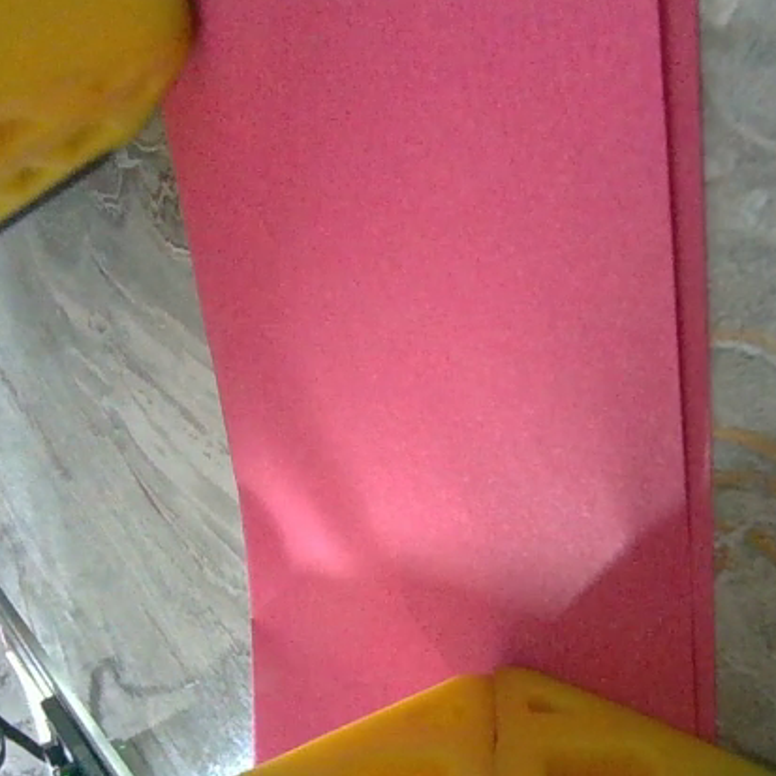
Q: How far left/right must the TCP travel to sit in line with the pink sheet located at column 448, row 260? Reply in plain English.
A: It comes to 6 mm to the left.
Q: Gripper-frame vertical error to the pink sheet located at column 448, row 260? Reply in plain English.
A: Move 55 mm up.
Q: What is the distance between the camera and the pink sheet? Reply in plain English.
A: Close to 78 mm.
